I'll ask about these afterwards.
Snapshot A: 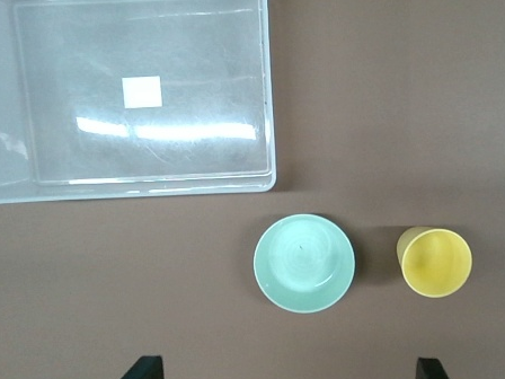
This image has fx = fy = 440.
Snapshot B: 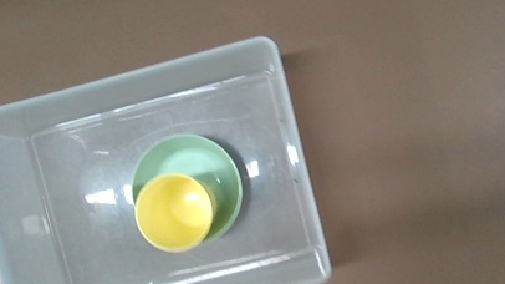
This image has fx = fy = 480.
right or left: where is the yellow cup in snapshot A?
right
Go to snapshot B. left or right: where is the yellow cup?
left
